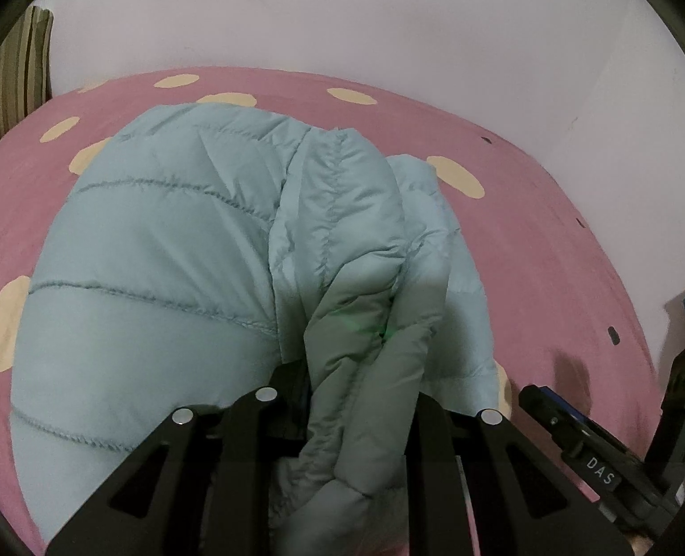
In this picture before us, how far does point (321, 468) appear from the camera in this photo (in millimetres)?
64

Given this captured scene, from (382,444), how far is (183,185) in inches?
6.64

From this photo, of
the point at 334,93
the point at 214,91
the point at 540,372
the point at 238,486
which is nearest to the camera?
the point at 238,486

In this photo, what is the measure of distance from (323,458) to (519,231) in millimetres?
384

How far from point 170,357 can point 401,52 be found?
802 mm

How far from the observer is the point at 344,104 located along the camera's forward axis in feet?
1.411

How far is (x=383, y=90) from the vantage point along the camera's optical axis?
576 millimetres

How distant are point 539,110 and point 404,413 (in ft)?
3.489

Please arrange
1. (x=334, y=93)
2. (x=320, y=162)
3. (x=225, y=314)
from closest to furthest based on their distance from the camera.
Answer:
1. (x=225, y=314)
2. (x=320, y=162)
3. (x=334, y=93)

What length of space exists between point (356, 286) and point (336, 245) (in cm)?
2.6

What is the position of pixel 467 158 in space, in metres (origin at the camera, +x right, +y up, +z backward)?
(0.232, 0.222, -0.433)

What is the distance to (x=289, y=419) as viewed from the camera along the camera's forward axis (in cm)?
7.1

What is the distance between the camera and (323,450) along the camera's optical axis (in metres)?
0.067

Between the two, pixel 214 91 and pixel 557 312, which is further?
pixel 214 91

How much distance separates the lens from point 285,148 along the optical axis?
0.536ft

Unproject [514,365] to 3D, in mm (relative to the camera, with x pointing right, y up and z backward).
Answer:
(146, -74, -189)

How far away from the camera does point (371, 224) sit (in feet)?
0.426

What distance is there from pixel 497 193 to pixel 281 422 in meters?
0.450

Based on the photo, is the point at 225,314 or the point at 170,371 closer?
the point at 170,371

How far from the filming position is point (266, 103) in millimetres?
364

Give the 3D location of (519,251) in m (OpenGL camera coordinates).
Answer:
(0.227, 0.033, -0.294)

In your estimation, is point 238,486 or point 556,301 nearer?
point 238,486

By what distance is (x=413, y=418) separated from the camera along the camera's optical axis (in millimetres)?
70
